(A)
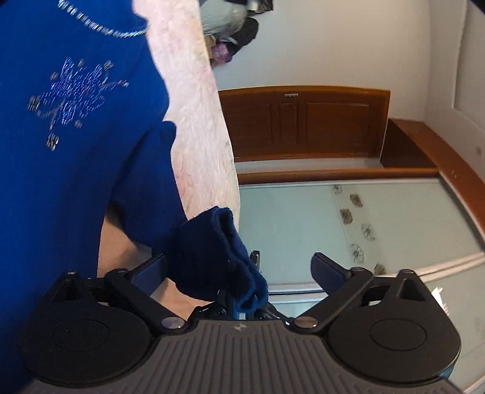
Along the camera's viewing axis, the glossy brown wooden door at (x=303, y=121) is 233 cm out.
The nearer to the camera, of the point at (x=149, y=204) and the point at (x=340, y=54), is the point at (x=149, y=204).
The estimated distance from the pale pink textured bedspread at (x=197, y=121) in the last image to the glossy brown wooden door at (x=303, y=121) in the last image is 217 cm.
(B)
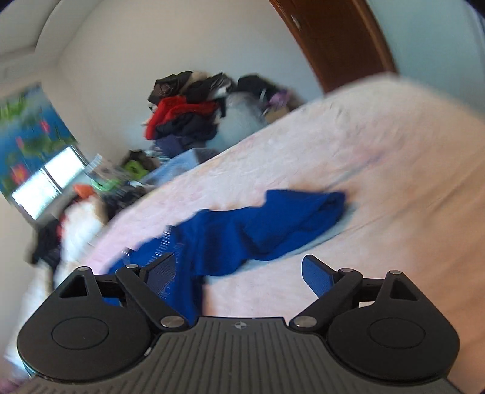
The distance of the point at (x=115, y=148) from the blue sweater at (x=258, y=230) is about 315 cm.
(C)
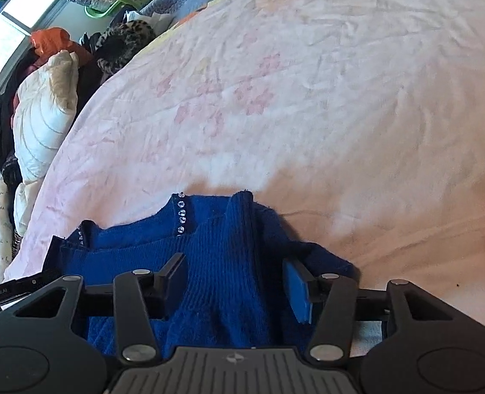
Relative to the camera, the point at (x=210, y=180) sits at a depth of 24 cm.
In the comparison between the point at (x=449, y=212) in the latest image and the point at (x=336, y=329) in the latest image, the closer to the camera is the point at (x=336, y=329) in the latest image.
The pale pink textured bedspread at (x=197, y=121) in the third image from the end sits 43 cm from the camera.
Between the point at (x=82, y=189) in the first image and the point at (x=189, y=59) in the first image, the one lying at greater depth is the point at (x=189, y=59) in the first image.
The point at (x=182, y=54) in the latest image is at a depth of 39 cm.
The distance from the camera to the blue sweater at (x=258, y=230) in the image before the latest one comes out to 31 cm.
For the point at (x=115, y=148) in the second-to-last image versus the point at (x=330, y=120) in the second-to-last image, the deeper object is the point at (x=115, y=148) in the second-to-last image.
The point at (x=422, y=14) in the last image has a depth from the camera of 16 cm.
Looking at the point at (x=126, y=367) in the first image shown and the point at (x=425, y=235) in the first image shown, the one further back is the point at (x=425, y=235) in the first image shown.
